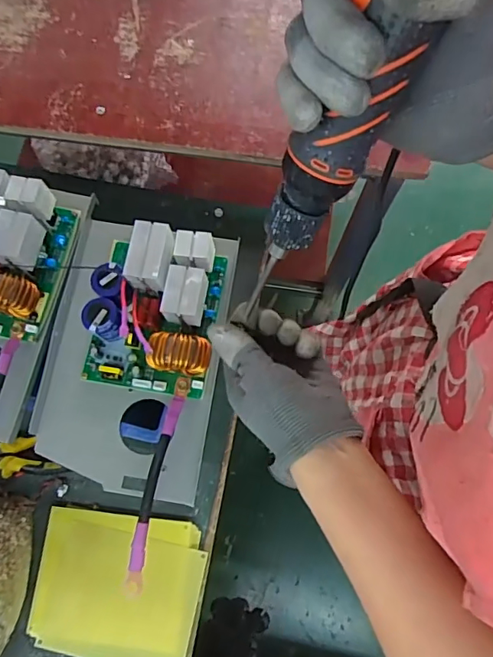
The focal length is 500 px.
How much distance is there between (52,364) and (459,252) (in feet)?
1.328

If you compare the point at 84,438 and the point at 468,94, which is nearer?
the point at 468,94

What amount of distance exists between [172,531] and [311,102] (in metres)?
0.466

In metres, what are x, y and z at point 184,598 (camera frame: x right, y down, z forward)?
(-0.066, 0.284, 0.527)

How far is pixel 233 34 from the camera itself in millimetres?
639

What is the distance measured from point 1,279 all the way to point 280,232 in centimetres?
31.2

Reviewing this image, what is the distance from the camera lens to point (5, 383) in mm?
497

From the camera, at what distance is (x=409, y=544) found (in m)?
0.301

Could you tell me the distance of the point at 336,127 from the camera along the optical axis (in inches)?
9.12

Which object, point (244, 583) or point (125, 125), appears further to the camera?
point (244, 583)

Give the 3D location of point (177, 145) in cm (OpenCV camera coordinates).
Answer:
(-8.2, -21.7, 59.4)

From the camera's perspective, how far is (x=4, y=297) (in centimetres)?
47.1

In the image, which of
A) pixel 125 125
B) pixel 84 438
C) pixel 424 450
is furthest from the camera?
pixel 125 125

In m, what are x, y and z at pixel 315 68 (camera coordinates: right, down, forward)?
(0.029, -0.108, 0.209)

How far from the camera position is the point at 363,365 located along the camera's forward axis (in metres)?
0.447

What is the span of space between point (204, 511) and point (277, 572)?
0.782m

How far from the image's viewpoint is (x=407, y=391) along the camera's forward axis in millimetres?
380

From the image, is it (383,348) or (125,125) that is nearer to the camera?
(383,348)

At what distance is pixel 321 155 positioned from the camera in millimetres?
241

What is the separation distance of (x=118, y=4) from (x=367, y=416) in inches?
23.70

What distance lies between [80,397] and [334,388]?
0.871ft

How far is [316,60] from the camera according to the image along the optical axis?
0.680 feet

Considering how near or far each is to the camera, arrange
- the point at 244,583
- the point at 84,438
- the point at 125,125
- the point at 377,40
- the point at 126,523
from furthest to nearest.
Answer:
1. the point at 244,583
2. the point at 125,125
3. the point at 126,523
4. the point at 84,438
5. the point at 377,40
